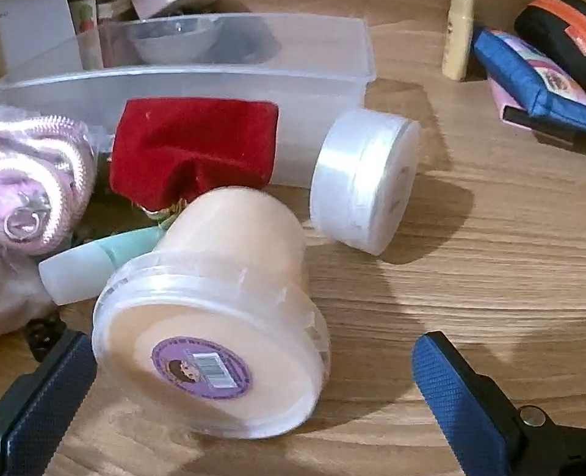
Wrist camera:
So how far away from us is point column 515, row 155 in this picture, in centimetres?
26.3
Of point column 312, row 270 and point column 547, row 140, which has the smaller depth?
point column 312, row 270
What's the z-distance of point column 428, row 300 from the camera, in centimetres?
16.2
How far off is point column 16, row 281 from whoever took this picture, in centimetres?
13.6
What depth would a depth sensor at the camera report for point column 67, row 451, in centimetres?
10.5
